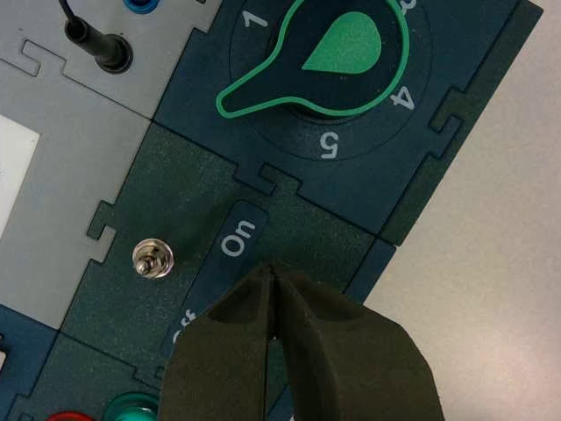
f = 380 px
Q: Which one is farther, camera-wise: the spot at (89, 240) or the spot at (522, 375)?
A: The spot at (522, 375).
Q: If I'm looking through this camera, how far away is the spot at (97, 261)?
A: 6.0 in.
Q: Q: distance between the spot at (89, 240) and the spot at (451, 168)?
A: 8.3 in.
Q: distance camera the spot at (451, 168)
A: 9.7 in.
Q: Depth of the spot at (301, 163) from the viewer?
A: 5.9 in.
